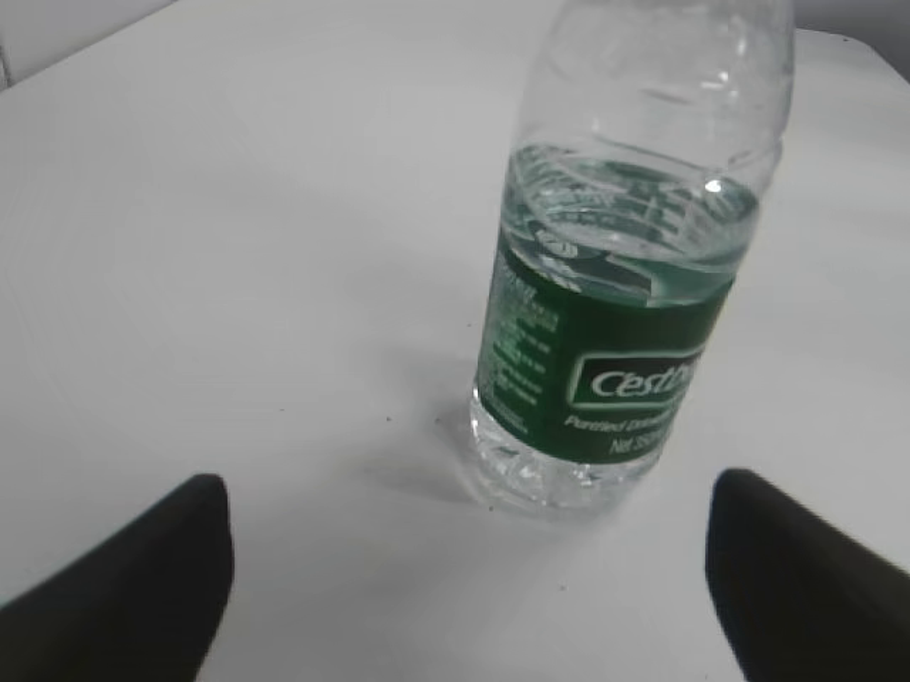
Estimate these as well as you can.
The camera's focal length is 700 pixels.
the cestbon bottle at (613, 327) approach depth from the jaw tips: 0.05m.
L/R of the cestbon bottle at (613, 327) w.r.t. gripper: Right.
